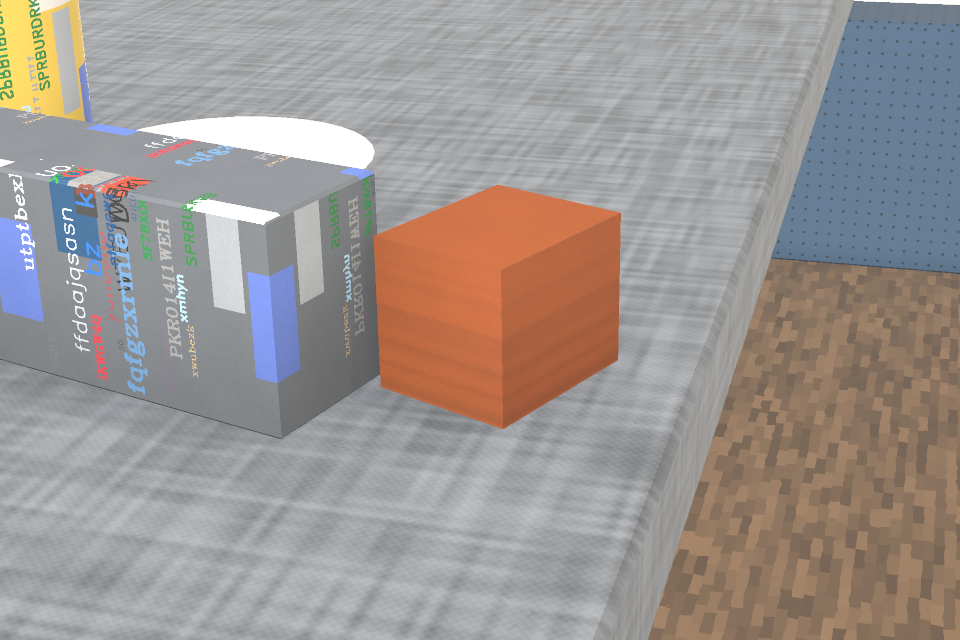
Of the two, the block at [498, 302] and the spot at [338, 134], the farther is the spot at [338, 134].
Along the optical axis, the spot at [254, 142] is offset behind the spot at [176, 499] by one hundred seventy-one millimetres.
The spot at [488, 222] appears at a camera distance of three hundred thirty-one millimetres.
From the lens, the spot at [343, 344] is about three hundred twenty-eight millimetres away.
In camera coordinates, the spot at [151, 240] has a depth of three hundred fourteen millimetres.
